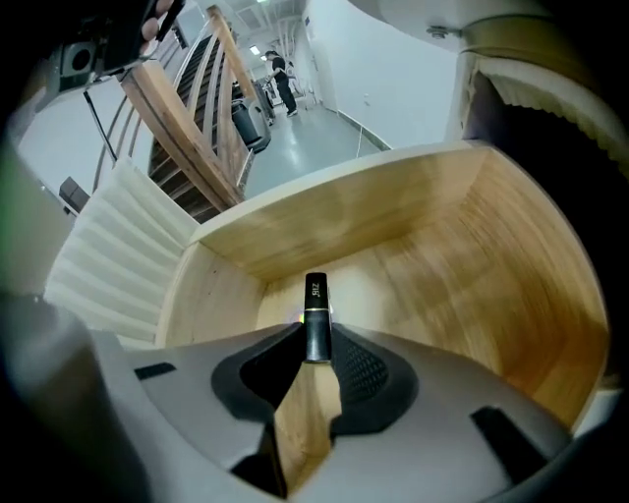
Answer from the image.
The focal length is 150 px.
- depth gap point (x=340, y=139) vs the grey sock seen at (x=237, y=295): Not in this picture.
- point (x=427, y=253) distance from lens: 14.7 cm.
